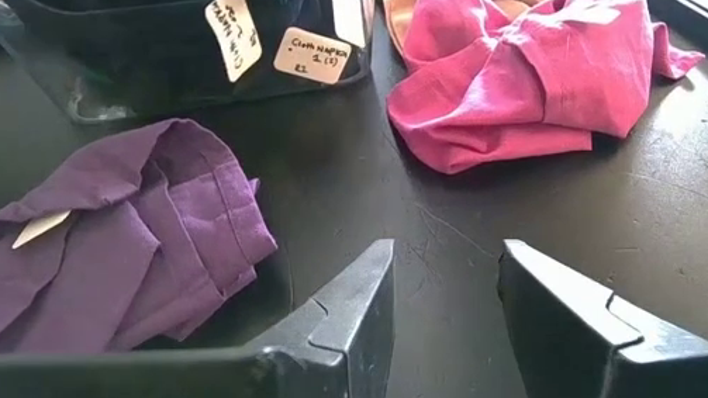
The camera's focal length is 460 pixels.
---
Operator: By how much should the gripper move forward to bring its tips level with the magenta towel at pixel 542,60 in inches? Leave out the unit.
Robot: 7.2
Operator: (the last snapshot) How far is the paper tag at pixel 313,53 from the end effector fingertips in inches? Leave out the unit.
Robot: 9.9
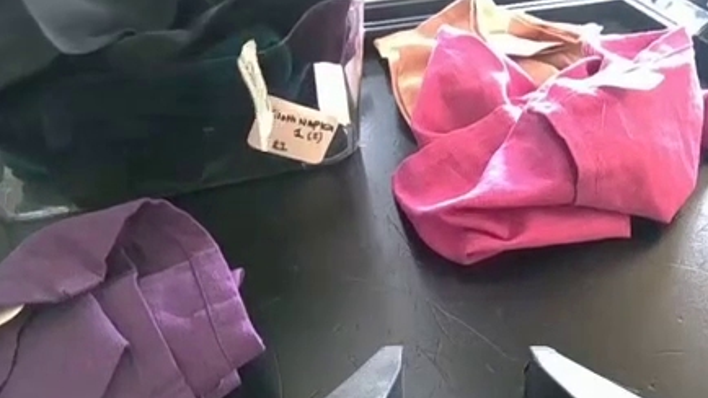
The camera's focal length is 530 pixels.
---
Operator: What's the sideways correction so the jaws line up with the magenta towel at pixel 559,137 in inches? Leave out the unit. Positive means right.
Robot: 2.4
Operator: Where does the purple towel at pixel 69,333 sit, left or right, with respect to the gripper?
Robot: left
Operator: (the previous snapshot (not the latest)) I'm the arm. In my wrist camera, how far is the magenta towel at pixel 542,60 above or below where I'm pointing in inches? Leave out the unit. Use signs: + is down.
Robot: -1.1
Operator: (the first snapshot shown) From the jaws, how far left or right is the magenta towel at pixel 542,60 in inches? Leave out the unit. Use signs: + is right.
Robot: 2.7
